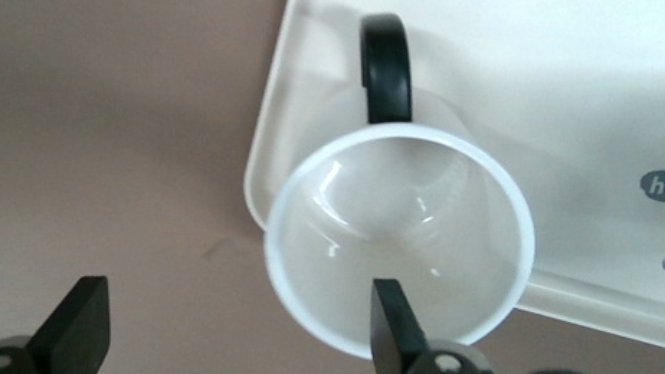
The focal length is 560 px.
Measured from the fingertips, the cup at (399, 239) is 0.137 m away.
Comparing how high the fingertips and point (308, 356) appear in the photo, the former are higher.
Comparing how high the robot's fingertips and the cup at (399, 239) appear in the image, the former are lower.
